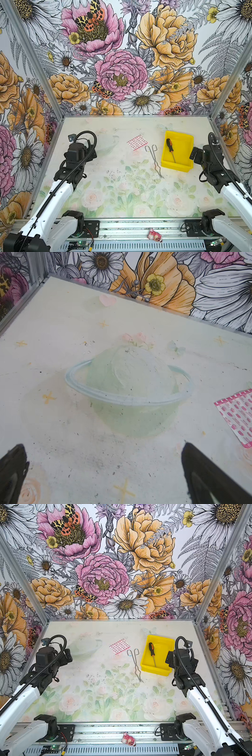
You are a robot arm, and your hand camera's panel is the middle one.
Question: I need to line up with the pink patterned packet @ column 247, row 420. How far sideways, in inches?
Answer: The off-center distance of the pink patterned packet @ column 247, row 420 from the gripper centerline is 11.5in to the right.

Question: Tell me how far into the scene the pink patterned packet @ column 247, row 420 sits, measured from the camera. Give it in inches.
Answer: The pink patterned packet @ column 247, row 420 appears at a camera distance of 12.7in.

